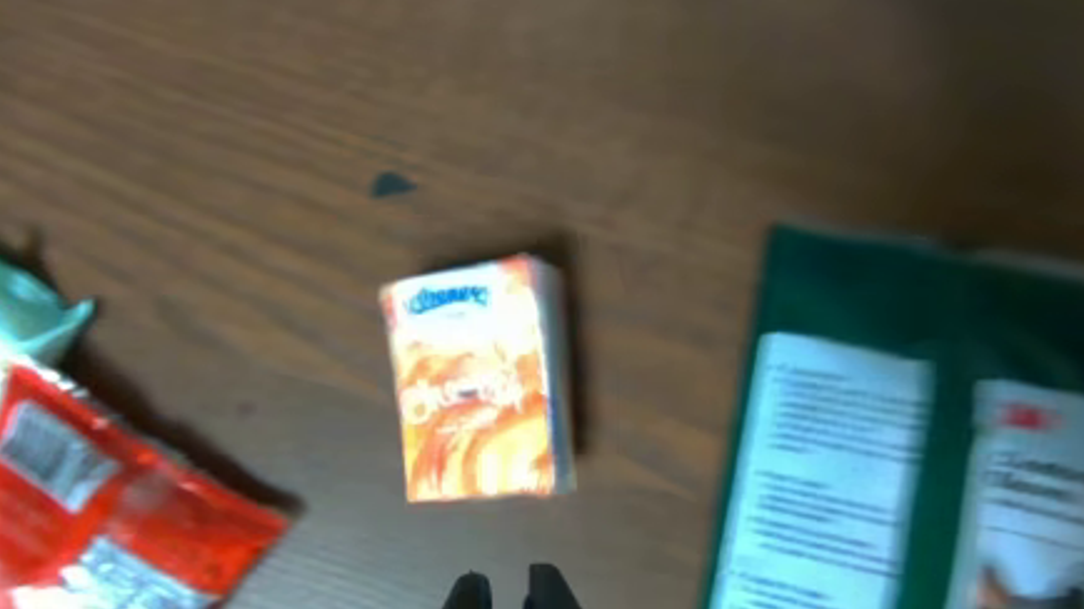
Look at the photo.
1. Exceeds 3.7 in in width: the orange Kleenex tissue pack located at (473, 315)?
No.
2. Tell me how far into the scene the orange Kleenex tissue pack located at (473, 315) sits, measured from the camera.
0.262 m.
